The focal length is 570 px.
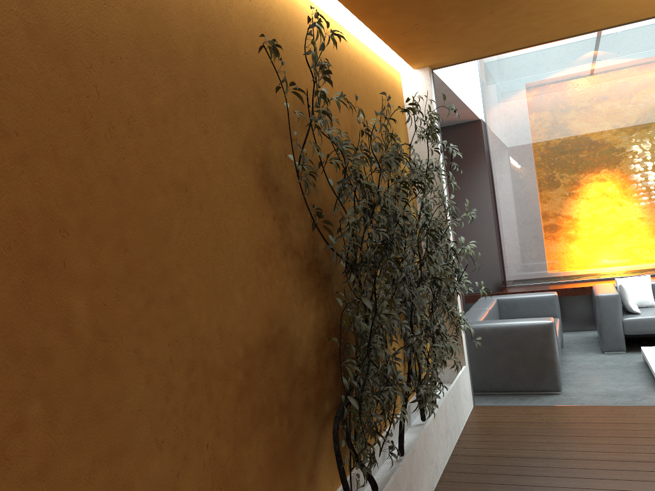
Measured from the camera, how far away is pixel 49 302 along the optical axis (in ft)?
4.62

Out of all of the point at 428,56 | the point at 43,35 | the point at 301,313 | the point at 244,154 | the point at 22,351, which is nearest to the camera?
the point at 22,351

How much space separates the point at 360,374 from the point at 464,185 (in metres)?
5.70

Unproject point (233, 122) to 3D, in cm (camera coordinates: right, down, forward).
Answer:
(-38, -50, 231)

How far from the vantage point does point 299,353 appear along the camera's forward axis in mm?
2604

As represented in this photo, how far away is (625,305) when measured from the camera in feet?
20.5

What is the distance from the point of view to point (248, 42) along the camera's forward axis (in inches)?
98.3

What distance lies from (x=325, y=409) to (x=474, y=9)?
2690 mm

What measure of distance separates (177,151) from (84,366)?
2.62 ft

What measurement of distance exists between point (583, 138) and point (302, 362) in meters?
6.59

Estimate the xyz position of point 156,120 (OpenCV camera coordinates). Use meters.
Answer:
(-0.56, -0.41, 1.86)

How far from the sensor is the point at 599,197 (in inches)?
304

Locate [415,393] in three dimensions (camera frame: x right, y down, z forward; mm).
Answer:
(662, 1115, 4272)

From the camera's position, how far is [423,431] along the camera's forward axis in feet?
11.3

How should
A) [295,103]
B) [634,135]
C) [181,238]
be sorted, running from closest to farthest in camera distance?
[181,238] < [295,103] < [634,135]

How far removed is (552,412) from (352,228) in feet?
10.1

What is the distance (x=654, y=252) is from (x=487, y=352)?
12.2 feet

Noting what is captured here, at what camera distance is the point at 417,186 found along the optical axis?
133 inches

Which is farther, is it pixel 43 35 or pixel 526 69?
pixel 526 69

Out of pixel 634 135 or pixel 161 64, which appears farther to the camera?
pixel 634 135

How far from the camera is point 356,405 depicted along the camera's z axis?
2.17 m

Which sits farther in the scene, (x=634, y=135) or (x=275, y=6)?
(x=634, y=135)

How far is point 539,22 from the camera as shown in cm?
411
